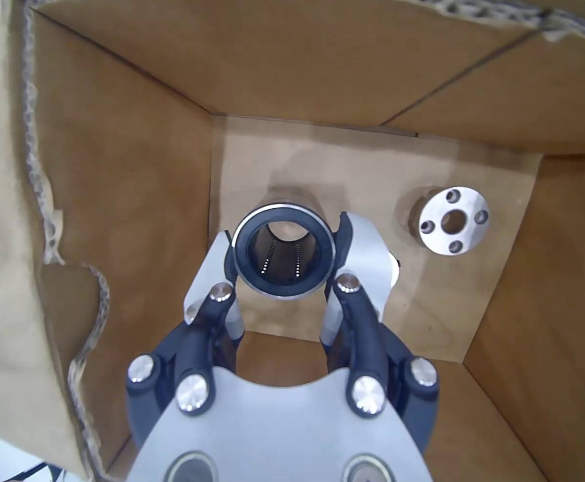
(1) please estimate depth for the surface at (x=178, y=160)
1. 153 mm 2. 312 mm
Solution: 1
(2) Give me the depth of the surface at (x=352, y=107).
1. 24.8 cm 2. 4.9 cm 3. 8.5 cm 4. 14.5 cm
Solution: 4
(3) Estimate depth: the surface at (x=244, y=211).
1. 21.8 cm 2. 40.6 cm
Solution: 1
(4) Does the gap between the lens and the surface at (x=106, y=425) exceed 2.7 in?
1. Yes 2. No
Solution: 1
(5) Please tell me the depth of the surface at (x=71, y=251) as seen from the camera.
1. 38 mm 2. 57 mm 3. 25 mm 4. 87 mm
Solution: 4
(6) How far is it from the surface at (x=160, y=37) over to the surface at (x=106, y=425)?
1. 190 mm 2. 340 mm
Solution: 1
